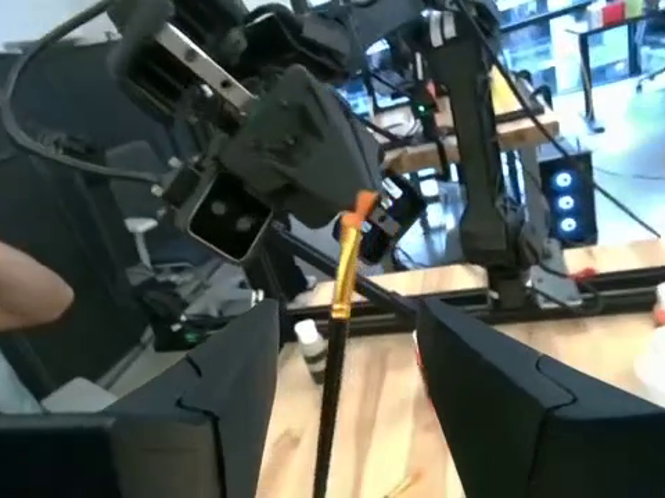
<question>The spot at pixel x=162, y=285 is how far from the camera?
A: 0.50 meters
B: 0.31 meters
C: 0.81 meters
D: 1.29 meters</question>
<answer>C</answer>
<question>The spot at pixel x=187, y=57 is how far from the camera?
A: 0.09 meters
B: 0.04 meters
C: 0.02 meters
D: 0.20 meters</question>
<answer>D</answer>
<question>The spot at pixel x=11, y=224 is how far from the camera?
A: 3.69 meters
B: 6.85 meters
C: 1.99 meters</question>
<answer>C</answer>
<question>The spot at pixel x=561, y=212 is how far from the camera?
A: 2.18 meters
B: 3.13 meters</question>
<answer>A</answer>
